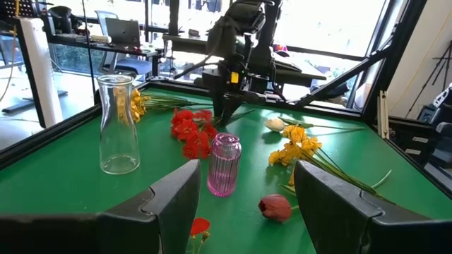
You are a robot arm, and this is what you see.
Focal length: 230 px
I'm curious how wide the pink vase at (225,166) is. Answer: 0.042 m or so.
